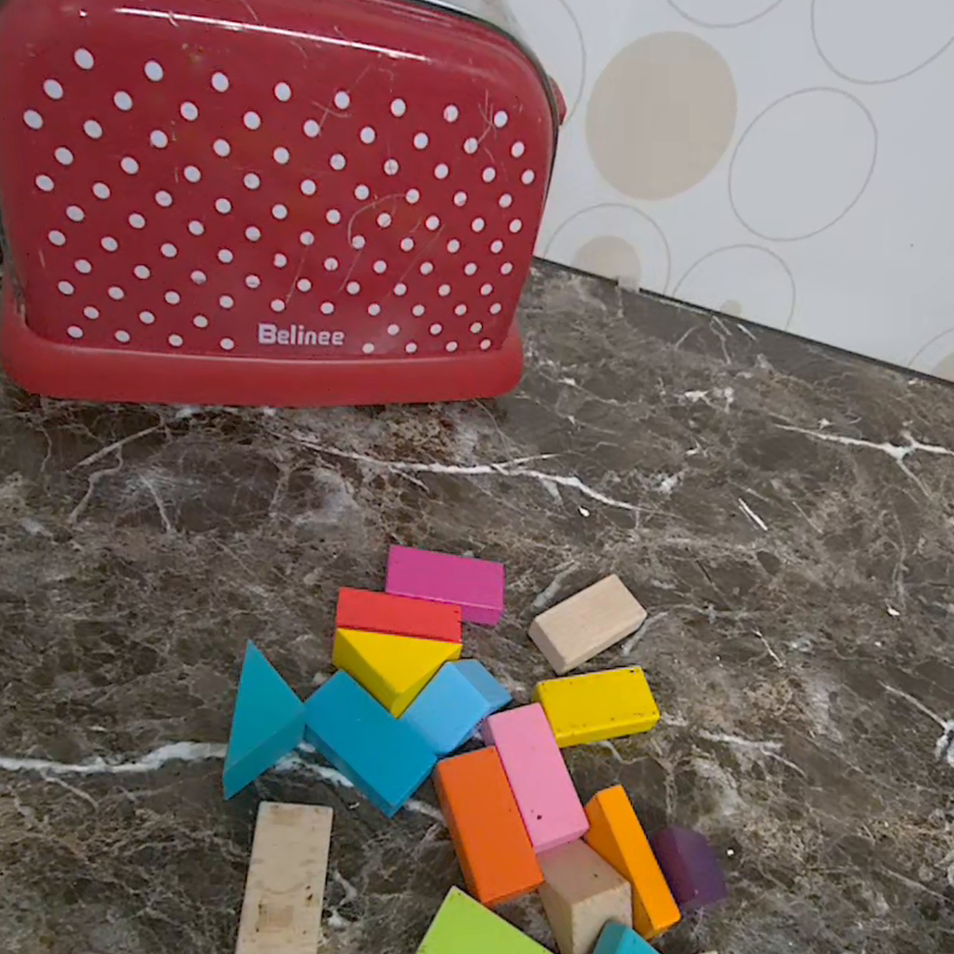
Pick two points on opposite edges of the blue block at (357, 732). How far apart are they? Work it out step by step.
True size ≈ 6.0 cm
Edges: (315, 692), (416, 788)
Apparent size = √((416 - 315)² + (788 - 692)²) = 139 px
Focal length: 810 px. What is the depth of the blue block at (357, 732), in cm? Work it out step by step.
Depth = focal length × true size / apparent size = 810 × 6.0 / 139 = 35.0 cm
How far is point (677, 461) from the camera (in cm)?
53.1
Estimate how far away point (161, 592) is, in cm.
38.2
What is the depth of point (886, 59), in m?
0.54
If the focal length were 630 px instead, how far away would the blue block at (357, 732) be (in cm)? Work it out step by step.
Depth = focal length × true size / apparent size = 630 × 6.0 / 139 = 27.2 cm
